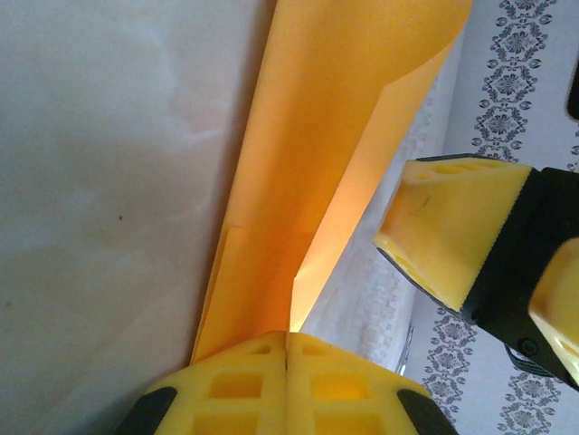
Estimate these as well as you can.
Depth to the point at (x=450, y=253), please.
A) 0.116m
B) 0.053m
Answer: A) 0.116m
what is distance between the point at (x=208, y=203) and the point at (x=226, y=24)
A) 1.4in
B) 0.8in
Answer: A) 1.4in
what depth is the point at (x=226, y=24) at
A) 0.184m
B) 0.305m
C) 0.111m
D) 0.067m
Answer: D) 0.067m
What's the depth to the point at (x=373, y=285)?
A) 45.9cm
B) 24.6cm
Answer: B) 24.6cm
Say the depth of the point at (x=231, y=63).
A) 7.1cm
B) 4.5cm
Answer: A) 7.1cm
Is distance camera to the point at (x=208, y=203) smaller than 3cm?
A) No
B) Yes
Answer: A) No
